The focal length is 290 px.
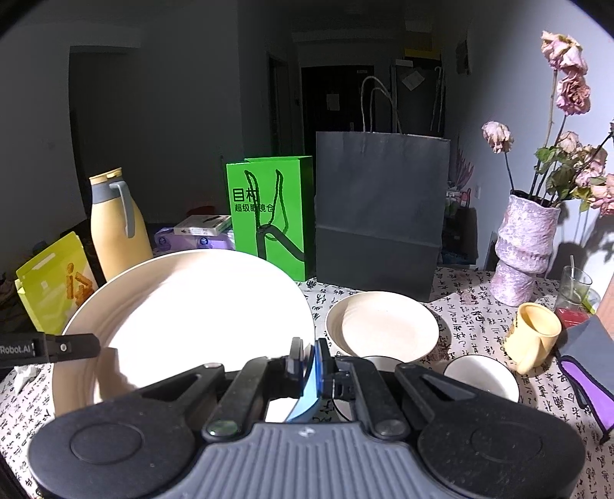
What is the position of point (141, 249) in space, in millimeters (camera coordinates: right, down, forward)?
(-389, -66, 589)

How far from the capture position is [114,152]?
9.210 ft

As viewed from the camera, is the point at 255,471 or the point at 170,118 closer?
the point at 255,471

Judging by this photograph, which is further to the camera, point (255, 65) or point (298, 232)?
point (255, 65)

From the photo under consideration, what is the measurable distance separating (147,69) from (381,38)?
10.277 feet

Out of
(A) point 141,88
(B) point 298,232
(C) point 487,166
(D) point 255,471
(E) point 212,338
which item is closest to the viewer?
(D) point 255,471

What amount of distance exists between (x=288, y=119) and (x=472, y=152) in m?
2.932

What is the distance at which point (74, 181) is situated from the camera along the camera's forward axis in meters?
2.003

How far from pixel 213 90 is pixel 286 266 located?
2.671m

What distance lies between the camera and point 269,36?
2543mm

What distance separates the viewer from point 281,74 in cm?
322.0

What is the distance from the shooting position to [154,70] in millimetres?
2216

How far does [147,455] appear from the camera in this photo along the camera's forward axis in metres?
0.041

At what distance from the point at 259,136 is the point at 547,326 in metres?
3.278

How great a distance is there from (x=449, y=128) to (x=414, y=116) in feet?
1.498

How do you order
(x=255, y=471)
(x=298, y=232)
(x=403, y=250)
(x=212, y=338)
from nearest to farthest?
1. (x=255, y=471)
2. (x=212, y=338)
3. (x=403, y=250)
4. (x=298, y=232)

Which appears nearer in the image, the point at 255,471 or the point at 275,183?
the point at 255,471

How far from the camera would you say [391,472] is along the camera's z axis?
0.041m

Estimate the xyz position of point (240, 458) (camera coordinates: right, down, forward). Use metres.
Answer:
(-0.013, 0.034, 0.045)

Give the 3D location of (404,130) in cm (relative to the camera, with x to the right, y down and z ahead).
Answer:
(103.9, -158.4, 265.4)

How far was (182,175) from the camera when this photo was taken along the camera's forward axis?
9.430 ft

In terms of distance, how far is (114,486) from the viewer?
0.101ft

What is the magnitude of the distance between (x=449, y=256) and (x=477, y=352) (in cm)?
149.2
